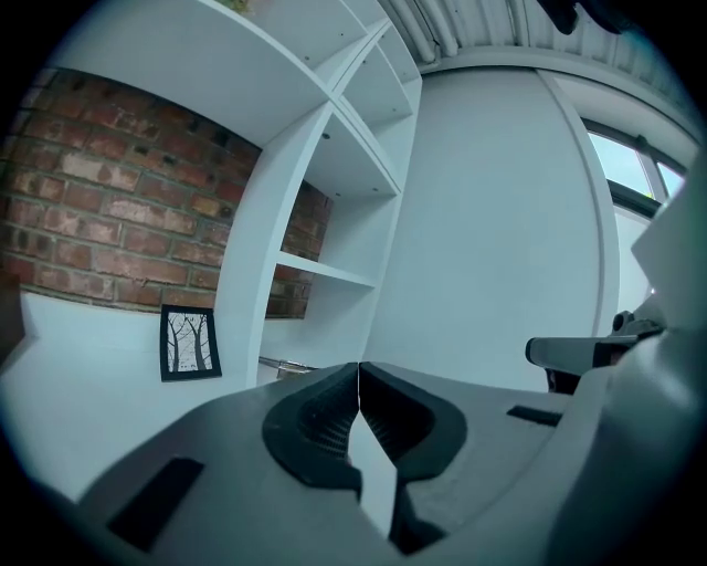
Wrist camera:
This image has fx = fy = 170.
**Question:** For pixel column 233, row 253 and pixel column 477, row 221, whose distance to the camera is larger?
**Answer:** pixel column 477, row 221

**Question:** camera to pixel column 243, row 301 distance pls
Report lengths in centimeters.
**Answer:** 20.2 cm

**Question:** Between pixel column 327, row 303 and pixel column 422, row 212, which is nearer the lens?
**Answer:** pixel column 327, row 303

